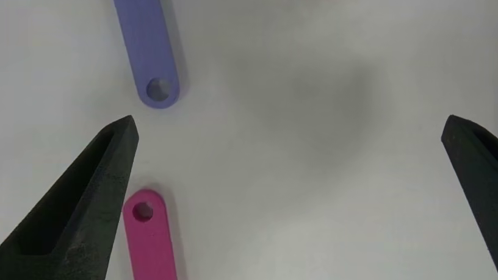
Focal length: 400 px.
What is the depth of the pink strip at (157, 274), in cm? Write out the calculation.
True size ≈ 1.9 cm
Opposite edges: (134, 278), (176, 271)
Apparent size = √((176 - 134)² + (278 - 271)²) = 43 px
Depth = focal length × true size / apparent size = 400 × 1.9 / 43 = 17.7 cm
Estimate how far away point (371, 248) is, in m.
0.195
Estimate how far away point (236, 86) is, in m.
0.180
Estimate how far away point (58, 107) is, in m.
0.173
